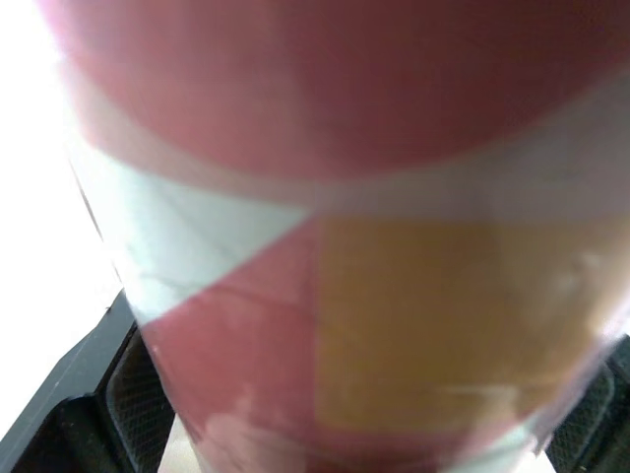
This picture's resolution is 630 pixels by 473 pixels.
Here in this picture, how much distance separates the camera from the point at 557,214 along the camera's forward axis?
60 millimetres

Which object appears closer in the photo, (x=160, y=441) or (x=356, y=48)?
(x=356, y=48)

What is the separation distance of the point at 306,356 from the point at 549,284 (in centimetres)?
4.1

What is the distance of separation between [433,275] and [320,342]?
0.017m

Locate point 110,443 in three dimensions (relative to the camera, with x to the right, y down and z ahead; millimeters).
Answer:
(-33, 33, 61)

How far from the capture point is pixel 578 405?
6.5cm

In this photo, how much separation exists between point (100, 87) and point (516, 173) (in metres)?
0.062

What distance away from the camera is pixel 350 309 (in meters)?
0.051

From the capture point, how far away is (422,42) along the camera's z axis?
0.047 metres

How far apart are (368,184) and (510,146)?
0.021m

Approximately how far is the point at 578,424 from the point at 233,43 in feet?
0.261

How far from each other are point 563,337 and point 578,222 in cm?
2.0

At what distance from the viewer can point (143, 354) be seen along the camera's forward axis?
6.7cm

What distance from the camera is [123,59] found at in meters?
0.053

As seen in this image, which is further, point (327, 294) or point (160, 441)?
point (160, 441)

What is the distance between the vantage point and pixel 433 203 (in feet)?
0.167

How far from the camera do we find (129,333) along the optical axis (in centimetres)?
6.6

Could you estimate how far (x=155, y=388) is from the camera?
2.76 inches

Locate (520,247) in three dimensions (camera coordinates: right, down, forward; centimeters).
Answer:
(3.0, 0.2, 5.6)

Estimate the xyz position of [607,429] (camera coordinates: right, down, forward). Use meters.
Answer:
(0.046, 0.030, 0.060)
